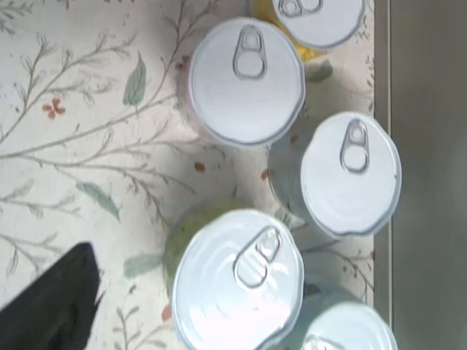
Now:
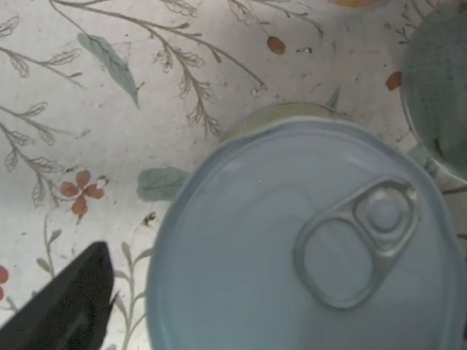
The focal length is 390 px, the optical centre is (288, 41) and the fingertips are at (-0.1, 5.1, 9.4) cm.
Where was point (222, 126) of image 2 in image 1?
[172, 221]
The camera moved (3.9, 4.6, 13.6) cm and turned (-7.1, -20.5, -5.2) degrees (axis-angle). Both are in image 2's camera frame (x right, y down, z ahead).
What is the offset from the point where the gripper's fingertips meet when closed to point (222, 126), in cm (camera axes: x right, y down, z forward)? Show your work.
Same point in image 1: (172, 221)
Lens distortion: small
Corrected for the turn = (172, 221) rotated by (7.1, 20.5, 5.2) degrees = (304, 155)
Shift in x = 304 - 222 = 82 px
Pixels from centre = 304 - 288 = 16 px
Depth = (focal length * move right - pixels from centre * move ahead) / shift = (390 * 3.9 - 16 * 13.6) / 82 = (1521 - 217.6) / 82 = 1303.4 / 82 = 15.9 cm
Right of the camera: about -2.7 cm
Down from the camera: about 3.2 cm
From the fingertips = (right, down, depth) - fingertips = (-2.7, 3.2, 15.9) - (-0.1, 5.1, 9.4) = (-2.6, -1.9, 6.5) cm
Between the fingers? no
